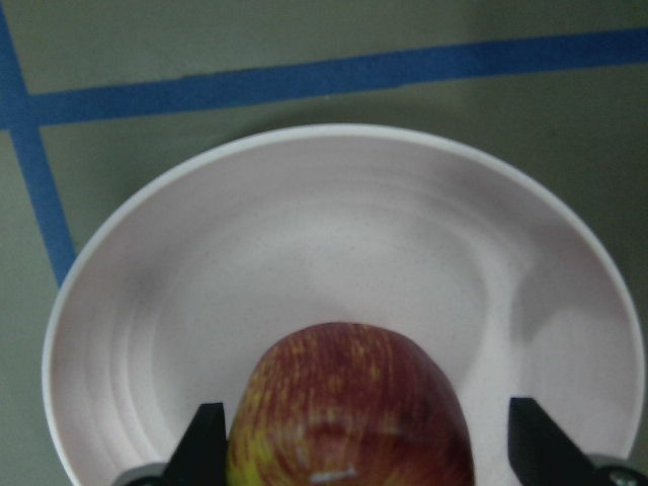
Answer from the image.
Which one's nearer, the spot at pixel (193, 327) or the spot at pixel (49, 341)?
the spot at pixel (49, 341)
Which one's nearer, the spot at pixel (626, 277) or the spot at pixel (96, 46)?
the spot at pixel (96, 46)
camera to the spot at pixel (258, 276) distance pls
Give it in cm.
16.2cm
